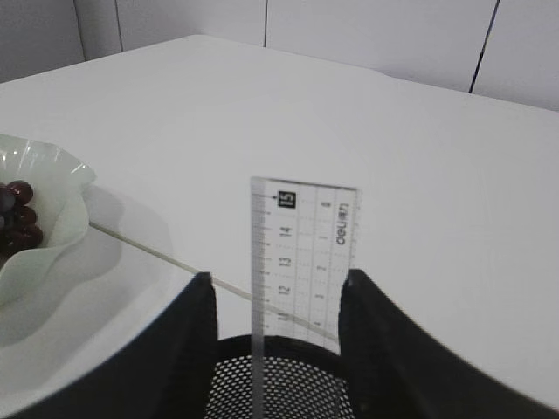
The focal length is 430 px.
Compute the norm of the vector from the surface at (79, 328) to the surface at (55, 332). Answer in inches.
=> I'd say 0.5 in.
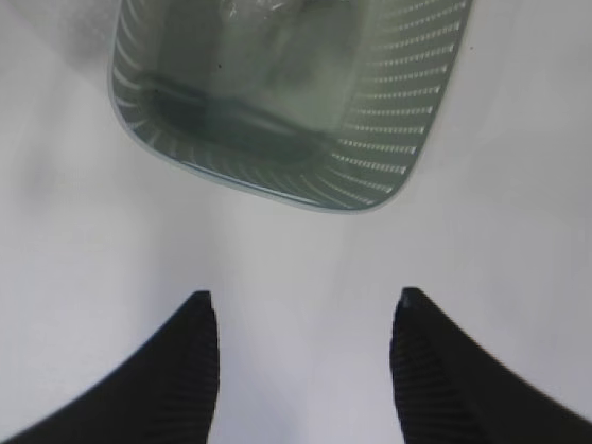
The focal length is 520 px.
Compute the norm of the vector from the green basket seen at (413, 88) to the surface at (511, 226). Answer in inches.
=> I'd say 6.4 in.
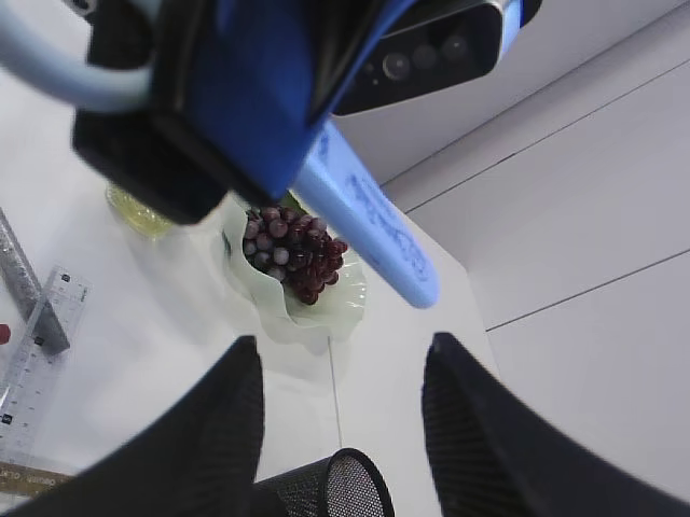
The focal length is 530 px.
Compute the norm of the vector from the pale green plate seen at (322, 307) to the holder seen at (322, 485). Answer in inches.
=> I'd say 11.0 in.
